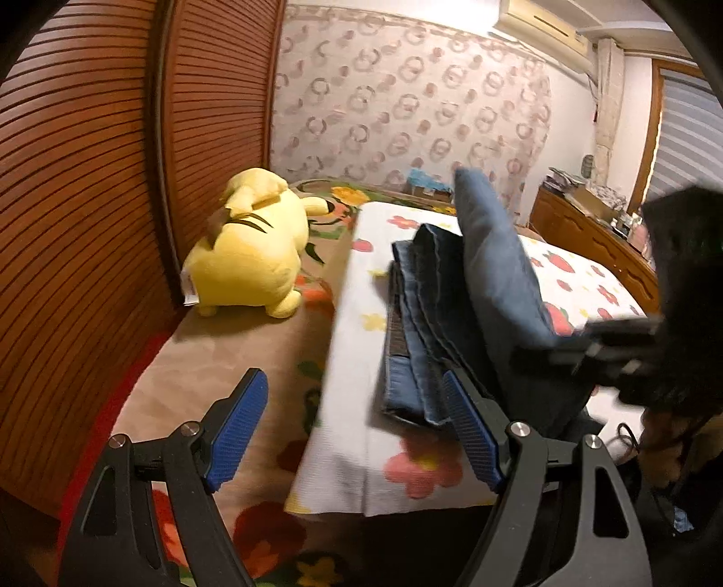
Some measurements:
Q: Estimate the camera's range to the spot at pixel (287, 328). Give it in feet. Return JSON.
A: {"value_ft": 1.7}
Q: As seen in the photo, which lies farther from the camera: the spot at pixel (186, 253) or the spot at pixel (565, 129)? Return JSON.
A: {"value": "spot at pixel (565, 129)"}
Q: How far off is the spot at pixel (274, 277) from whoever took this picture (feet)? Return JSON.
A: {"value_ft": 1.5}
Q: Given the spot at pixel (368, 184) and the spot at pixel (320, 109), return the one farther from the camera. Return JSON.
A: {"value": "spot at pixel (368, 184)"}
